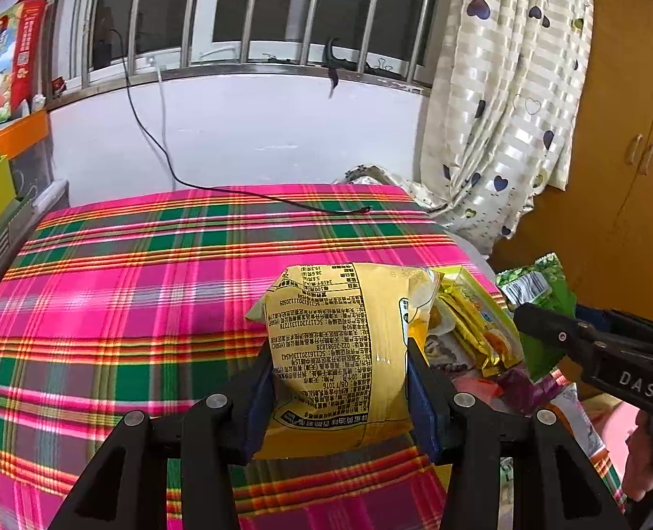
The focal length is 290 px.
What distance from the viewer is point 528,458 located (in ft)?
0.166

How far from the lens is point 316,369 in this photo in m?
0.091

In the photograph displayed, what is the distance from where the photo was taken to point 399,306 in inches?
4.16

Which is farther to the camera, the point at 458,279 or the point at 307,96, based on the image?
the point at 307,96

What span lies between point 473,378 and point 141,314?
1.056 feet

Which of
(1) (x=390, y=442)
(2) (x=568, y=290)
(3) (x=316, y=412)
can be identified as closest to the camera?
(3) (x=316, y=412)

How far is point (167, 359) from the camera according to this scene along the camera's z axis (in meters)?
0.224

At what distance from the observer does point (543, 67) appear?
0.470 meters

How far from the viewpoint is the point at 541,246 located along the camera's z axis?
2.621 ft

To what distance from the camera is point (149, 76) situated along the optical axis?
468 millimetres

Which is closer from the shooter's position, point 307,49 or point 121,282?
point 121,282

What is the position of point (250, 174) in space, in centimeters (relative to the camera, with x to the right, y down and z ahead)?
(-19.5, -22.9, 69.4)

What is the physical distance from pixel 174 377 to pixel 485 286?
39.3 cm

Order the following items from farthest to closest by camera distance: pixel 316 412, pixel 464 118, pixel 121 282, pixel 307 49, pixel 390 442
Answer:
1. pixel 464 118
2. pixel 307 49
3. pixel 121 282
4. pixel 390 442
5. pixel 316 412

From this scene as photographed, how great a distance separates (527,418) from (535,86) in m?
0.861

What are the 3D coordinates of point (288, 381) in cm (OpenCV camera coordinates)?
(-1.3, 3.9, 9.1)

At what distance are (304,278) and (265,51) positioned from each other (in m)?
0.698

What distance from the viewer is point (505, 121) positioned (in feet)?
1.931

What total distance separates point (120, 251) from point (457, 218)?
87.5cm

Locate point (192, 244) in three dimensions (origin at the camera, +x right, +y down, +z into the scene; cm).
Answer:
(-17.8, -2.8, 35.5)

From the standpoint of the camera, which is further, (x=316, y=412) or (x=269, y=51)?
(x=269, y=51)

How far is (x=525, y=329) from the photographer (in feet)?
0.471

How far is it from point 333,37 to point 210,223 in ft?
1.902
